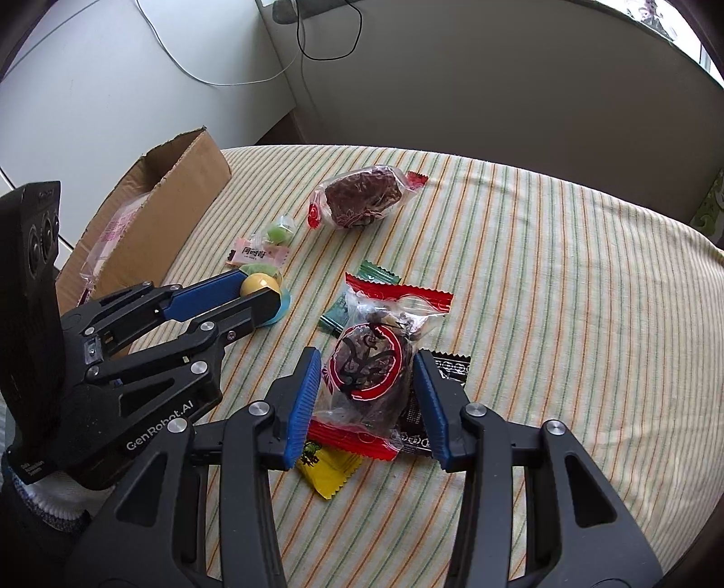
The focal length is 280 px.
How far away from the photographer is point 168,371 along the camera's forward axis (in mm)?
86

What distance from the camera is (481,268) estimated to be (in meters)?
0.15

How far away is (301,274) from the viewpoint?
0.17 meters

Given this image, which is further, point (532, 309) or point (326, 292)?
point (326, 292)

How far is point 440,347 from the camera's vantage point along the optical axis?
0.14 metres

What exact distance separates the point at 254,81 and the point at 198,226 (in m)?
0.49

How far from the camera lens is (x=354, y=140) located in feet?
2.18

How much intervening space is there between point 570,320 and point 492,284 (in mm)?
52

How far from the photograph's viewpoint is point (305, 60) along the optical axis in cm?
48.5

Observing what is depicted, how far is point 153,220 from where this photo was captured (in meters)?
0.17

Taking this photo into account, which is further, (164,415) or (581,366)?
(581,366)

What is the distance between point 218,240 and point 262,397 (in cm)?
13.9

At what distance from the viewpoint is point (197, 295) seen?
14.3 cm

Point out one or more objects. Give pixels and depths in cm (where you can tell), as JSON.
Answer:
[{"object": "yellow sachet", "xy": [328, 471], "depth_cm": 11.0}, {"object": "pink sachet", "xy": [258, 253], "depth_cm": 18.6}, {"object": "green jelly cup", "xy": [281, 233], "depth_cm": 18.5}, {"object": "large dark cake packet", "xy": [362, 194], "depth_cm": 15.9}, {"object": "black sachet", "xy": [448, 367]}]

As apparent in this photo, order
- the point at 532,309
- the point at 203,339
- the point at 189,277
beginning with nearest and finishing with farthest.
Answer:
the point at 203,339 → the point at 532,309 → the point at 189,277

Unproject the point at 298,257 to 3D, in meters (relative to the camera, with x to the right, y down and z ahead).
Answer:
(-0.043, -0.019, 0.182)

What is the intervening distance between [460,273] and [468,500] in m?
0.12

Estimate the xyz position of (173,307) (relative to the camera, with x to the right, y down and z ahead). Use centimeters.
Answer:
(-10.8, 1.2, 13.1)
